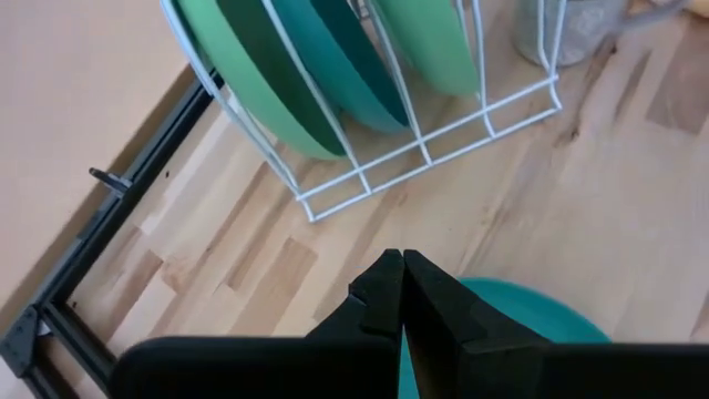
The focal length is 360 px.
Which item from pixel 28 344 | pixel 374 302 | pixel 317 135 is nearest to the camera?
pixel 374 302

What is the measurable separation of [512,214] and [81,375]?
0.504 metres

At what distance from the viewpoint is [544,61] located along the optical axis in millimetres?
376

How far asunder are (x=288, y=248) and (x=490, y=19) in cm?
36.4

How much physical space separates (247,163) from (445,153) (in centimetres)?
24.7

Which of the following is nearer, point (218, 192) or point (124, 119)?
point (218, 192)

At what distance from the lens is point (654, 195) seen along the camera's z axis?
0.317 meters

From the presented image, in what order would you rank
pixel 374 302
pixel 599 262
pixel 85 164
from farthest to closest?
pixel 85 164
pixel 599 262
pixel 374 302

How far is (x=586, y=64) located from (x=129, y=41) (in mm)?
709

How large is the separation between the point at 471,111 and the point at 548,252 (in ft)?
0.557

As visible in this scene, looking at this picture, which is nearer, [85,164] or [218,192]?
[218,192]

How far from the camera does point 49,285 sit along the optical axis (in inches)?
18.16

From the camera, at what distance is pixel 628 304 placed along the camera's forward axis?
295mm

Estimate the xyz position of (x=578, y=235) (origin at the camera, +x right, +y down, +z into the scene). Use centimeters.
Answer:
(20.1, 2.9, 32.4)

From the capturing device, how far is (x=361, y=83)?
24.6cm

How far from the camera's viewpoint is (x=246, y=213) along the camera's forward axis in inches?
17.10

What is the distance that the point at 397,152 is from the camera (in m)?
0.403

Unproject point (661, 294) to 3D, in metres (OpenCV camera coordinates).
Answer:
(0.249, 0.075, 0.291)

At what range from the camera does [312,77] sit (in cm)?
24.2

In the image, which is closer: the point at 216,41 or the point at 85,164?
the point at 216,41

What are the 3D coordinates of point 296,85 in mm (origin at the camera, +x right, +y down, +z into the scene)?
(-42, -79, 243)

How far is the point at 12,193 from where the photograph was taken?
22.39 inches

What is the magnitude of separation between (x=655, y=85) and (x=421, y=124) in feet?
0.754
